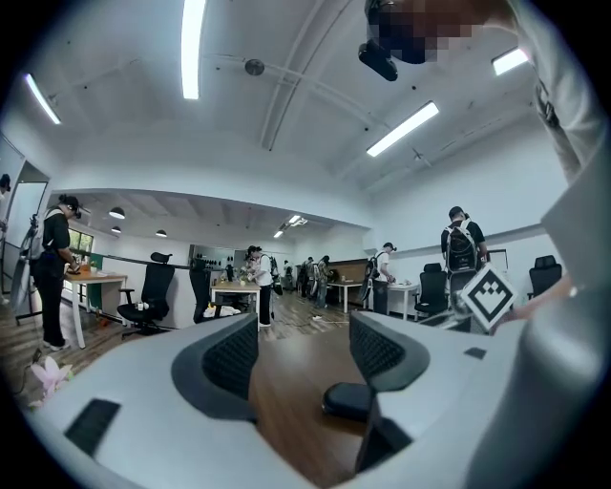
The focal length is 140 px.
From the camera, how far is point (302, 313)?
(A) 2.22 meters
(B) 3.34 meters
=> (B) 3.34 meters
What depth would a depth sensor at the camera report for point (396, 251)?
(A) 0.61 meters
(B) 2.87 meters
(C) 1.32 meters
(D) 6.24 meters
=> (B) 2.87 meters
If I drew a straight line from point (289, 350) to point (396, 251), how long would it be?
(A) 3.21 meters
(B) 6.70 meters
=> (A) 3.21 meters
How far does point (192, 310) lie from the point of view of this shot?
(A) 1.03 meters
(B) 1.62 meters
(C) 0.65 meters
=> (B) 1.62 meters
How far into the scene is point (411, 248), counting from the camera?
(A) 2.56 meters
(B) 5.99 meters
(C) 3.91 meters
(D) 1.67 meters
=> (A) 2.56 meters
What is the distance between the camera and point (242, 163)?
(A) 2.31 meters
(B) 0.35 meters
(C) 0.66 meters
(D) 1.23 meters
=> (A) 2.31 meters
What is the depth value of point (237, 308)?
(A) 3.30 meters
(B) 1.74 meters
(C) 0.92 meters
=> (A) 3.30 meters
